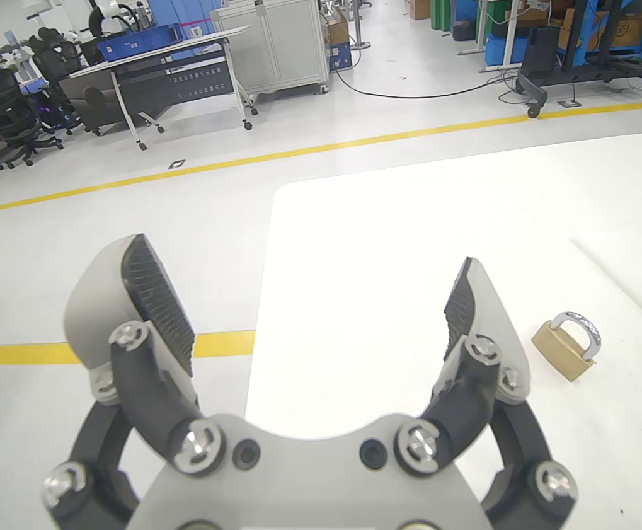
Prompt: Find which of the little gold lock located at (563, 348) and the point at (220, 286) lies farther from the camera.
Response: the point at (220, 286)

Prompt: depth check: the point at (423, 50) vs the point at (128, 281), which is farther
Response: the point at (423, 50)

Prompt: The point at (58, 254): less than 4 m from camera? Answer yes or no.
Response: yes

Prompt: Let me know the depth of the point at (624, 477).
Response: roughly 0.205 m

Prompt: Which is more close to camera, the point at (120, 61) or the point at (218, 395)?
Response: the point at (218, 395)

